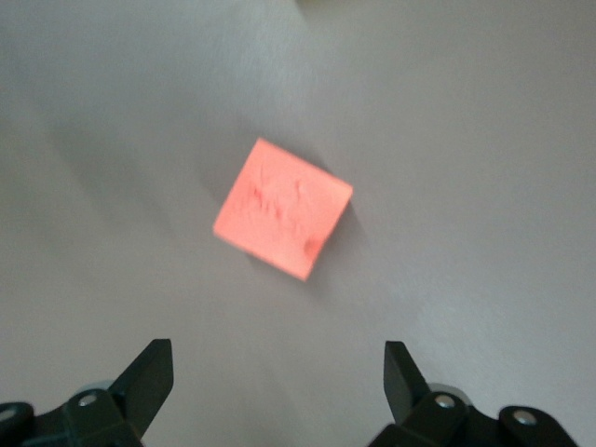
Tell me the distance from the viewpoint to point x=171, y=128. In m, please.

About 0.264 metres.

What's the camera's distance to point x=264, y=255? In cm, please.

The camera is 21.0 centimetres from point x=264, y=255.

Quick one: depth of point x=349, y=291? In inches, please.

It's 10.5 inches away.

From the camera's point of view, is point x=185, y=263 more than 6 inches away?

Yes.

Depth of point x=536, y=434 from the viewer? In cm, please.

Approximately 8.9 centimetres.

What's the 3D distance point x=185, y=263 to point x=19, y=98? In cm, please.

approx 17.5 centimetres

